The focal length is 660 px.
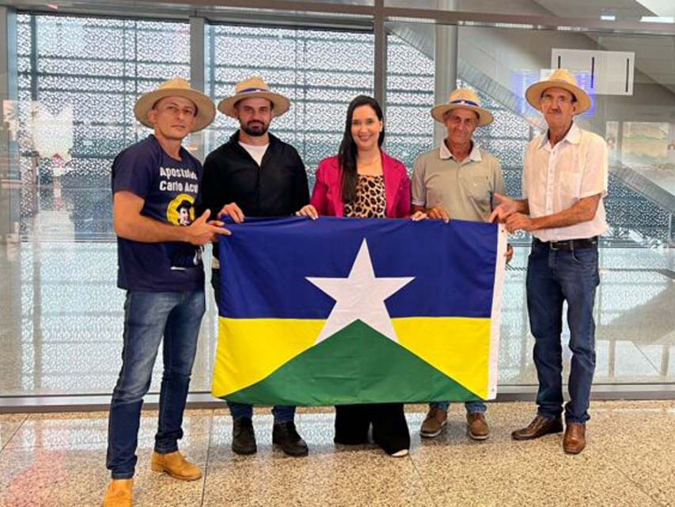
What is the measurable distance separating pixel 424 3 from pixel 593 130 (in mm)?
1425

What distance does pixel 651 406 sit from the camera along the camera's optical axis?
147 inches

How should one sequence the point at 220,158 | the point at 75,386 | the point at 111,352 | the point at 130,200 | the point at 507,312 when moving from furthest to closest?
the point at 507,312 → the point at 111,352 → the point at 75,386 → the point at 220,158 → the point at 130,200

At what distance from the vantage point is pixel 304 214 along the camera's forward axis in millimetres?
2840

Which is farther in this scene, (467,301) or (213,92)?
(213,92)

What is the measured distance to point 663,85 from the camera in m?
4.38

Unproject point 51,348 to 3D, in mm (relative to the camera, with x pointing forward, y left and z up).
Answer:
(4596, 2004, -667)

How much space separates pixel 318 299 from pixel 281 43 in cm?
218

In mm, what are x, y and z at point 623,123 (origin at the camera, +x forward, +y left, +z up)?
(4376, -1881, 852)

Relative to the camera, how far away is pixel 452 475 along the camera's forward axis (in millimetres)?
2823

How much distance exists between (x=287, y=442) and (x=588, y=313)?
1.50 meters

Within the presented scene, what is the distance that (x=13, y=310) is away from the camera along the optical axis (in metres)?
5.48

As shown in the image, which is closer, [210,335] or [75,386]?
[75,386]

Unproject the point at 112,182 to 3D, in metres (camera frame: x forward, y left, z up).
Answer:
(2.37, 0.81, 0.25)

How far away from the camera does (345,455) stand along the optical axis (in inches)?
118

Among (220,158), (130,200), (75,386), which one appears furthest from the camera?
(75,386)

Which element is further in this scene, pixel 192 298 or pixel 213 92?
pixel 213 92

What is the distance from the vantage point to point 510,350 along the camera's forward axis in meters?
4.74

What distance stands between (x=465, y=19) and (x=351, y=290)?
174 centimetres

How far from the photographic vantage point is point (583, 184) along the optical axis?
3.02 m

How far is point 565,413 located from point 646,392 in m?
0.95

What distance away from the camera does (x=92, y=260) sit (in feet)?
17.0

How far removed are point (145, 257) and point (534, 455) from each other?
6.42 feet
